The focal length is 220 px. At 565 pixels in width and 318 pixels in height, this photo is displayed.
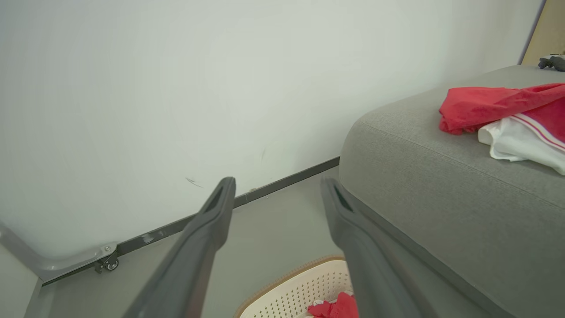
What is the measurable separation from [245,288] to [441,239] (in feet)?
1.649

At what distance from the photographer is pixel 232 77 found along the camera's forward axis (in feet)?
2.111

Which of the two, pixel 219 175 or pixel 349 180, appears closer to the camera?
pixel 349 180

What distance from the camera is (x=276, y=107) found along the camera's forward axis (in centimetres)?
75.3

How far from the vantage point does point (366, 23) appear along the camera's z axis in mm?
760

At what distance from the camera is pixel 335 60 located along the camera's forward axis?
774 millimetres

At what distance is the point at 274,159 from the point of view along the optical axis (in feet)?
2.785

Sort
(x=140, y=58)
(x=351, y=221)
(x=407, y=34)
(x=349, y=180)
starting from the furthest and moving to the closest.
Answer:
(x=407, y=34)
(x=349, y=180)
(x=140, y=58)
(x=351, y=221)

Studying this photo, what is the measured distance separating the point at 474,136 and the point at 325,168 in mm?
620

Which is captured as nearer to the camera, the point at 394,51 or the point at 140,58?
the point at 140,58

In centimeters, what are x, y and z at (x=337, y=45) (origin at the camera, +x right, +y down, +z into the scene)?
(19.6, -43.6, 75.1)

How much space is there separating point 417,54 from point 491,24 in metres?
0.643

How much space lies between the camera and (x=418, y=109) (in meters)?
0.557

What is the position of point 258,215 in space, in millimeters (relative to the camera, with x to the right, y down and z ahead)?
(-91, 183, 814)

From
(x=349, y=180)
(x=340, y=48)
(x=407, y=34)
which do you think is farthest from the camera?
(x=407, y=34)

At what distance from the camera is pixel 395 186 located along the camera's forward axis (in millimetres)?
520

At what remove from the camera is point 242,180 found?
2.689ft

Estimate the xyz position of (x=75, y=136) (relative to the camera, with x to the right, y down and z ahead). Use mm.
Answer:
(-539, -81, 529)

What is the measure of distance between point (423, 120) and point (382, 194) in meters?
0.210

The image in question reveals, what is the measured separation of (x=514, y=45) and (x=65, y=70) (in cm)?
232.4

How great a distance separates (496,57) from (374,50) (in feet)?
3.688

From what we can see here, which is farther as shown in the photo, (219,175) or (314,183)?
(314,183)

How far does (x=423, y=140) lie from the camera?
0.467 metres
